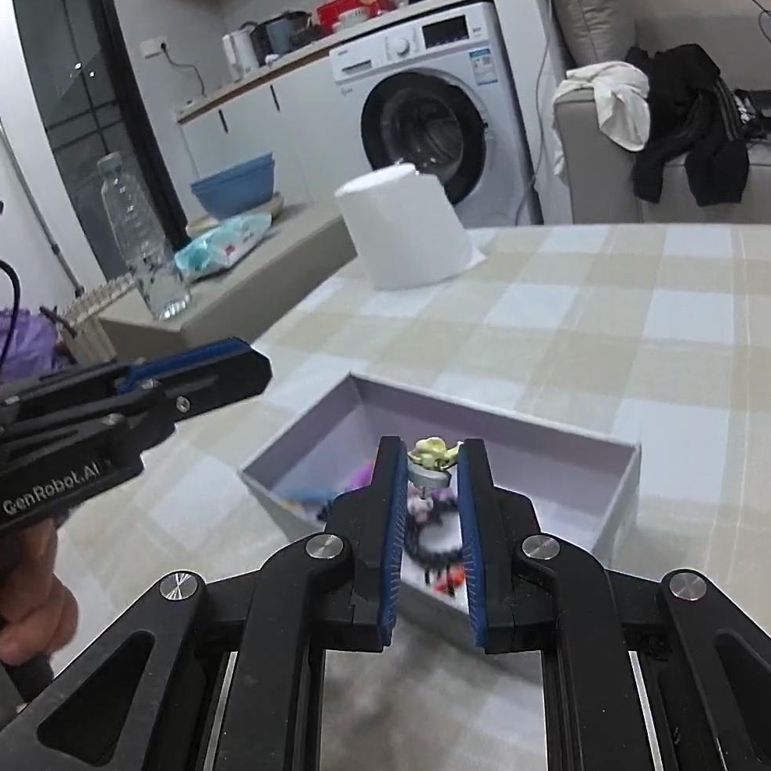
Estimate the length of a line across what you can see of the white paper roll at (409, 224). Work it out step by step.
Real span: about 11.8 cm
Opposite edges: (356, 249), (451, 205)
Span in the image = sqrt((451 - 356)^2 + (249 - 205)^2) = 105 px
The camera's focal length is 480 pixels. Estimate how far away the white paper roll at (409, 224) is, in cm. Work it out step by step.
Distance from the camera = focal length * real span / span in the image = 480 * 11.8 / 105 = 53.9 cm
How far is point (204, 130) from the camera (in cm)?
200.4
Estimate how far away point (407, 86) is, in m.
1.34
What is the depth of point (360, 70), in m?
1.41
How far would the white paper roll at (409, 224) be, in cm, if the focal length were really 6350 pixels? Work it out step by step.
Distance from the camera = focal length * real span / span in the image = 6350 * 11.8 / 105 = 713.6 cm
